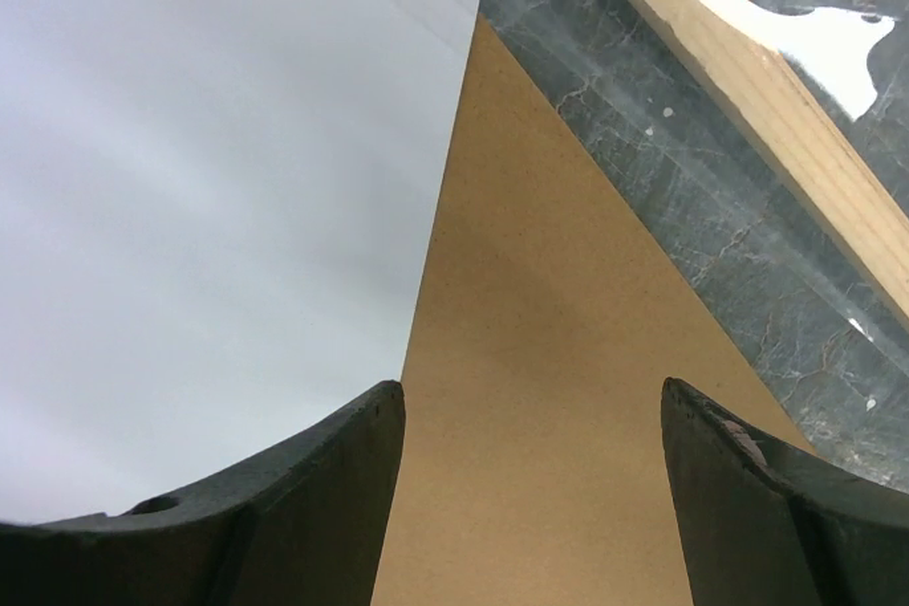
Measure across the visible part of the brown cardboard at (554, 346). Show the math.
Physical span ≈ 12.3 cm
Edges: (414, 327), (756, 375)
Apparent span = √((756 - 414)² + (375 - 327)²) = 345 px
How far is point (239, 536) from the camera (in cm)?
6.6
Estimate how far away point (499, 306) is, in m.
0.196
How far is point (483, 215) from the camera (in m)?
0.182
